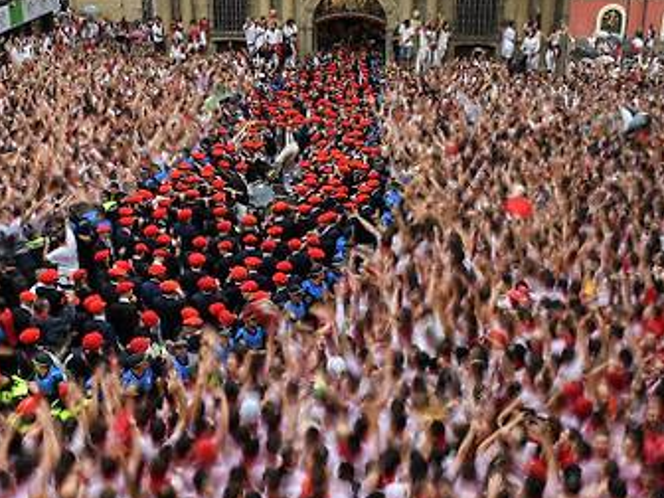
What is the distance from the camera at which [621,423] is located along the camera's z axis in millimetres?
7689

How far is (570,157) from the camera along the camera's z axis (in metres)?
14.7

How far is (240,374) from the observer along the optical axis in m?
8.03

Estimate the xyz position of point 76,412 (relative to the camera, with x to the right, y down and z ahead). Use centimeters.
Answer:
(-196, 125, 745)

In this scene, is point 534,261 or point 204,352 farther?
point 534,261

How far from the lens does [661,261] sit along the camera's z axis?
10941 millimetres

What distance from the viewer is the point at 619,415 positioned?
7.73 meters

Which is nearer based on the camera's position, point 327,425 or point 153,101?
point 327,425

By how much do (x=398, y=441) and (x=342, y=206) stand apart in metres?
5.70

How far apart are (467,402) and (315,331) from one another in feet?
6.33

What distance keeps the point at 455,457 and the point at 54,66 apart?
59.3 ft

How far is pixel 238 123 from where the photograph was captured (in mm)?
18565

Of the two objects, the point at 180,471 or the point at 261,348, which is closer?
the point at 180,471

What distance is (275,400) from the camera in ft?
25.0

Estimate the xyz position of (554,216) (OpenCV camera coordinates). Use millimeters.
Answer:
(2679, -398, 12172)

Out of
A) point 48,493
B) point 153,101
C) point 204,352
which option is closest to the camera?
point 48,493

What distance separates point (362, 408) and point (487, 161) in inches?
289

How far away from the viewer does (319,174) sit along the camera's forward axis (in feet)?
46.7

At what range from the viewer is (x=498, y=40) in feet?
87.7

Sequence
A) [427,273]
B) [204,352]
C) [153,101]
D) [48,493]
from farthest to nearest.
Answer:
[153,101], [427,273], [204,352], [48,493]

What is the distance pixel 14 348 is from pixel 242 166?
701cm

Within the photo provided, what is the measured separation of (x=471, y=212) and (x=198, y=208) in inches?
135

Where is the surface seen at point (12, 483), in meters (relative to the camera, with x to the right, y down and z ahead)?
(-2.11, 1.55, 6.40)
